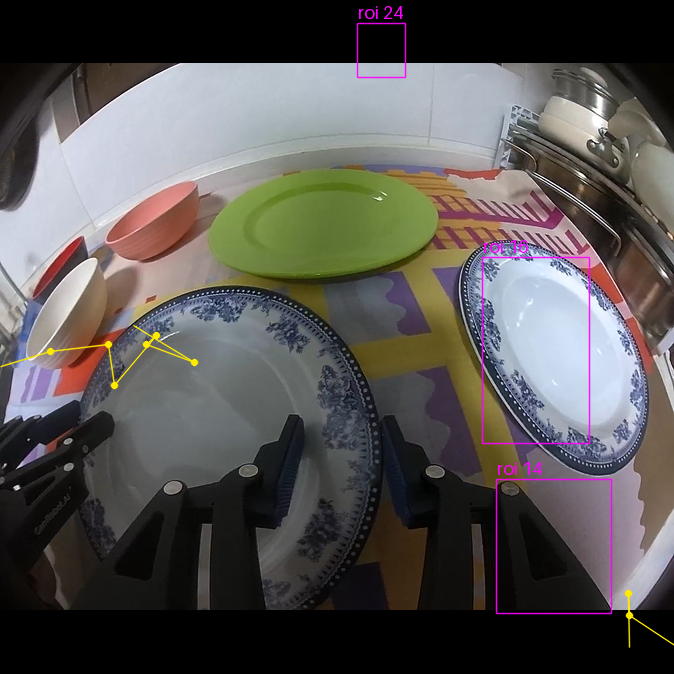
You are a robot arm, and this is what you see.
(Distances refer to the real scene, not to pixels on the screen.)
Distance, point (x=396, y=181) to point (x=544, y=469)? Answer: 29.4 centimeters
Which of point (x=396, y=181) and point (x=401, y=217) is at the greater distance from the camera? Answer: Point (x=396, y=181)
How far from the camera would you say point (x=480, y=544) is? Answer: 8.6 centimeters
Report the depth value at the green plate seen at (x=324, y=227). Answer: 21.2 centimeters
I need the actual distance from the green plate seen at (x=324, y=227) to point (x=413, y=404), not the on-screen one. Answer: 16.9 centimeters
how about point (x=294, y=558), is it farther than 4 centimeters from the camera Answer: Yes
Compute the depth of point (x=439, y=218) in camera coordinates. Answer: 22.7 centimeters
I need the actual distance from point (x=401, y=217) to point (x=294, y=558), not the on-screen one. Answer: 25.3 centimeters
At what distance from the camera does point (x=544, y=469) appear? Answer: 10.0 centimeters
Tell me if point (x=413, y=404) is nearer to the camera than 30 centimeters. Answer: Yes
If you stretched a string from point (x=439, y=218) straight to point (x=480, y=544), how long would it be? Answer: 27.2 centimeters
